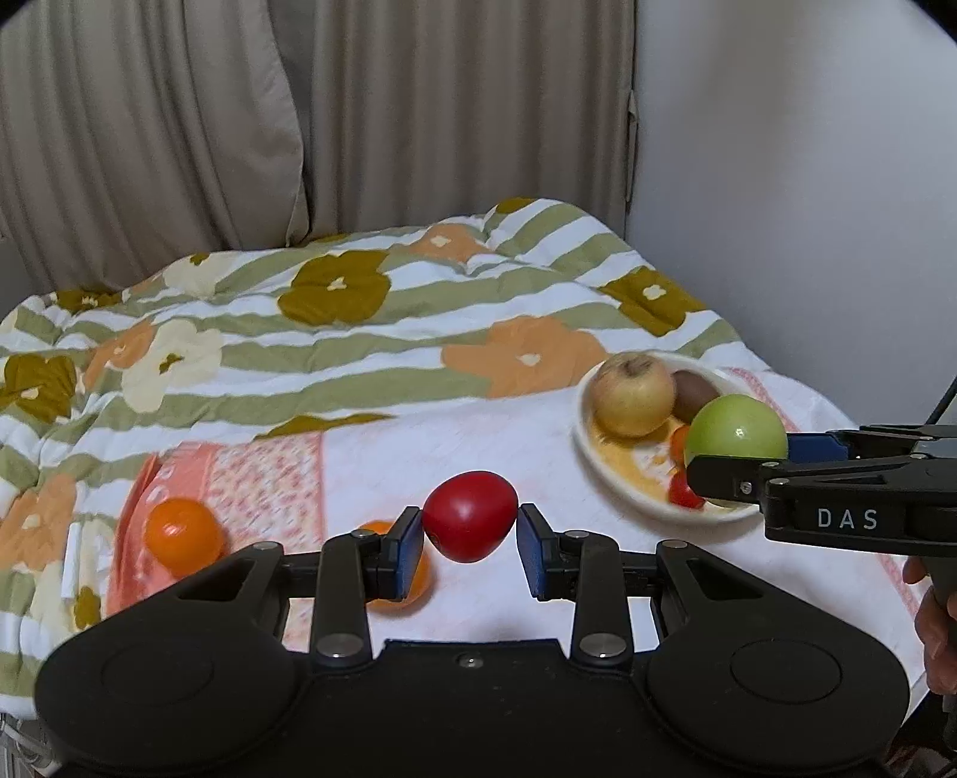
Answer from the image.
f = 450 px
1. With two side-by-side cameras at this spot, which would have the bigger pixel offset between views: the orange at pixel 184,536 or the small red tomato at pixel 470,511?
the small red tomato
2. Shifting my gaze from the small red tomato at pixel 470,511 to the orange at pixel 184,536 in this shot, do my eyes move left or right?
left
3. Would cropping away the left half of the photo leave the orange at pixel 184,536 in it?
no
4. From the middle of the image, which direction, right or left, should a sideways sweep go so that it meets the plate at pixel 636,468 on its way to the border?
right
